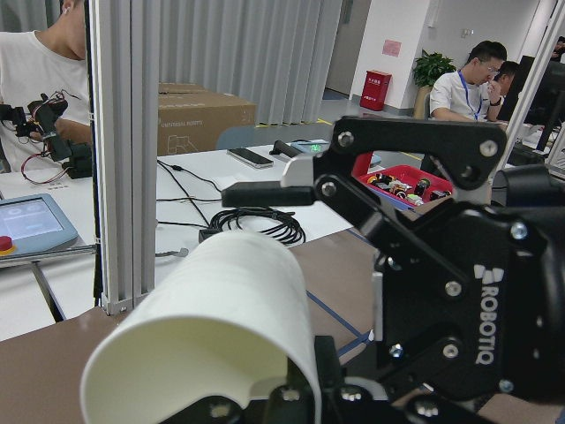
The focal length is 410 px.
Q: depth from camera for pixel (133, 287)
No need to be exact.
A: 0.54 m
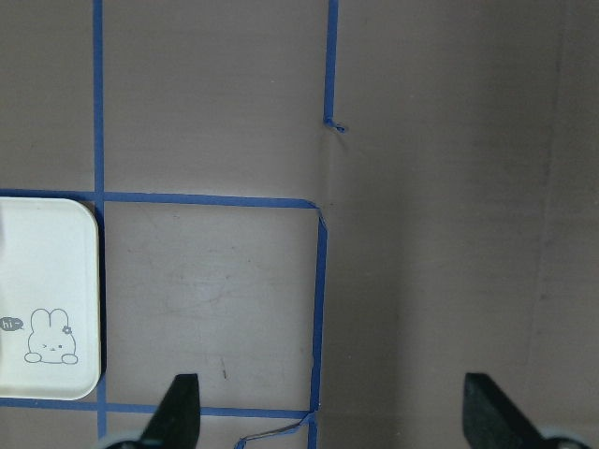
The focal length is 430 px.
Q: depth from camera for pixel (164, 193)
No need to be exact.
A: 0.46 m
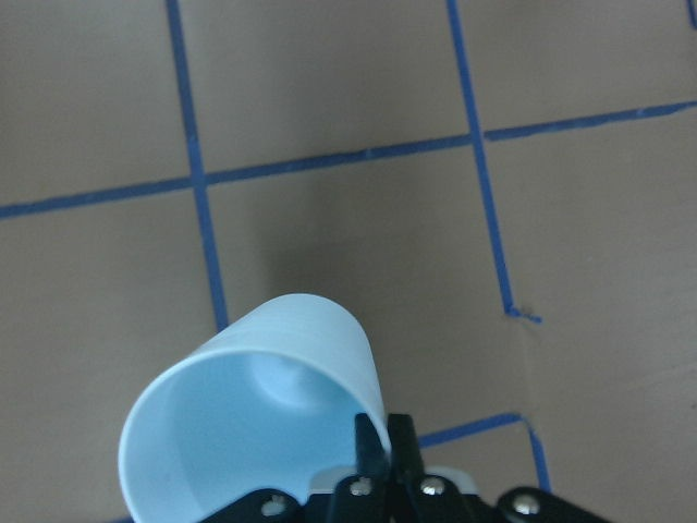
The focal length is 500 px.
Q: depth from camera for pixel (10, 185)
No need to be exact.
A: 0.38 m
